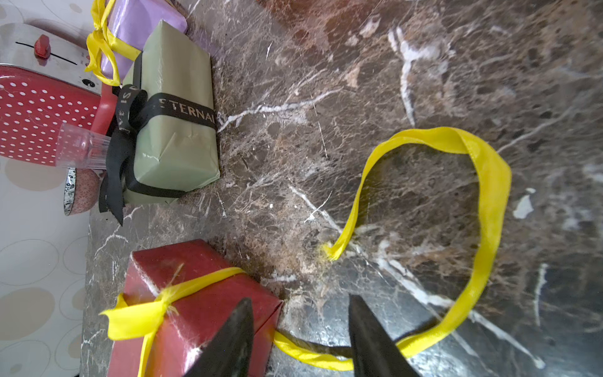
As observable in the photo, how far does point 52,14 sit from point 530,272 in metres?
0.825

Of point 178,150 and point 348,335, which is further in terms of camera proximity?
point 178,150

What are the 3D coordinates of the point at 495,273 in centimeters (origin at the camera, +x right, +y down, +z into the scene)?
(10.2, 4.2, 10.9)

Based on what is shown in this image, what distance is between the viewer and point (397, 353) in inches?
2.50

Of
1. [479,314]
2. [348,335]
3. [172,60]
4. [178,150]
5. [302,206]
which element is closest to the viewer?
[479,314]

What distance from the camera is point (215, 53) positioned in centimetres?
28.7

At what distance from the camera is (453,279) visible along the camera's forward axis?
0.119 metres

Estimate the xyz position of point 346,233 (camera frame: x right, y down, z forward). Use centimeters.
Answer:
(3.3, 3.2, 15.3)

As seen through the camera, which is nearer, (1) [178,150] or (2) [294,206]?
(2) [294,206]

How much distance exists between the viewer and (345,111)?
0.167 meters

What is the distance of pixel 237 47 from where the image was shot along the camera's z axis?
259 mm

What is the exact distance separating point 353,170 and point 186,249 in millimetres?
188

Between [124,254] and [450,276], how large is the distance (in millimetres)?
527

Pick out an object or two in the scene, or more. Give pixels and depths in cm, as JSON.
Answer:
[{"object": "yellow ribbon", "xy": [489, 202], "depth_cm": 10.5}]

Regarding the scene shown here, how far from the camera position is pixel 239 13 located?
0.863ft

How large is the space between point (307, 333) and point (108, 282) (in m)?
0.513

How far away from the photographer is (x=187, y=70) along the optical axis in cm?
25.0

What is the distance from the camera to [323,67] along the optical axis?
0.600 feet
